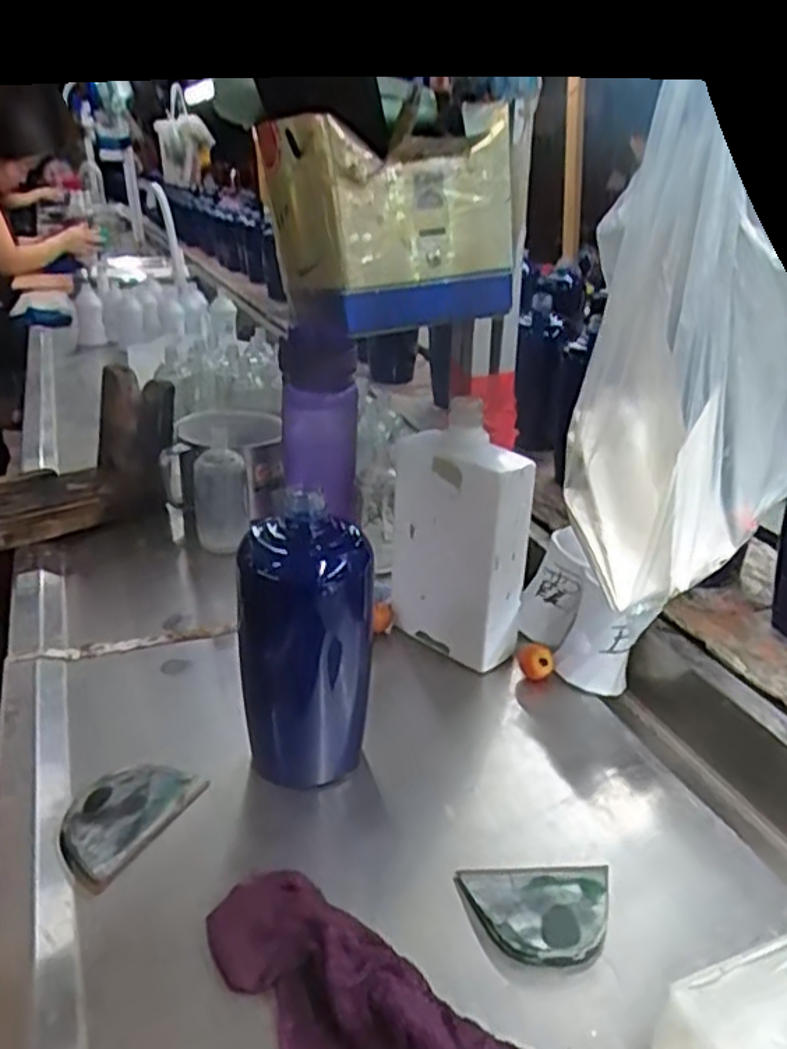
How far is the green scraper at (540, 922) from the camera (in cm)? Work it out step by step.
Edge pixels: (455, 883), (608, 879)
Actual span ≈ 8.2 cm
Apparent span = √((608 − 455)² + (883 − 879)²) = 153 px
Focal length ≈ 790 px
Distance from the camera = focal length × actual span / apparent span = 790 × 8.2 / 153 = 42.3 cm
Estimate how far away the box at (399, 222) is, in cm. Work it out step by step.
Edge pixels: (272, 220), (512, 222)
Actual span ≈ 17.3 cm
Apparent span = √((512 − 272)² + (222 − 220)²) = 240 px
Distance from the camera = focal length × actual span / apparent span = 790 × 17.3 / 240 = 56.9 cm
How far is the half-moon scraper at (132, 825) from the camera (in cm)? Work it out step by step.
Edge pixels: (83, 885), (198, 775)
Actual span ≈ 9.6 cm
Apparent span = √((198 − 83)² + (885 − 775)²) = 159 px
Distance from the camera = focal length × actual span / apparent span = 790 × 9.6 / 159 = 47.7 cm
